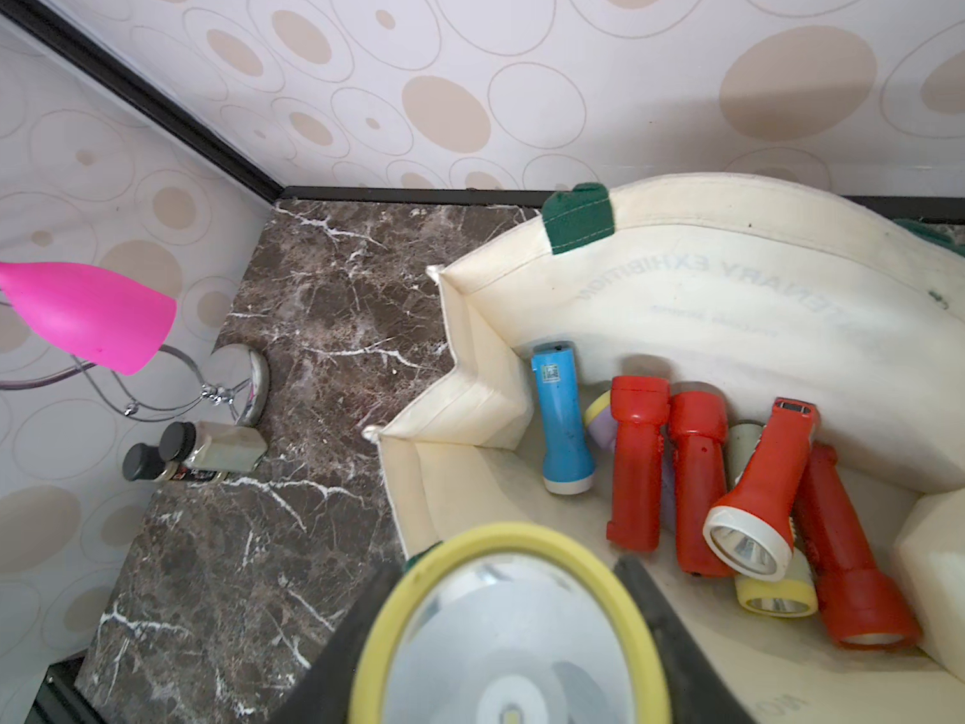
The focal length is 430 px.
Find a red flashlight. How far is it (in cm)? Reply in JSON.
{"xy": [640, 393], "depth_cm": 32.4}
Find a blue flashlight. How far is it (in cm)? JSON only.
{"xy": [568, 459], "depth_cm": 36.3}
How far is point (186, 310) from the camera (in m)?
0.686
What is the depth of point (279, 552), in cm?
51.0
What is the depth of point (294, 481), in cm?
53.4
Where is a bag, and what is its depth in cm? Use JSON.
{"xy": [751, 286], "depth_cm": 25.0}
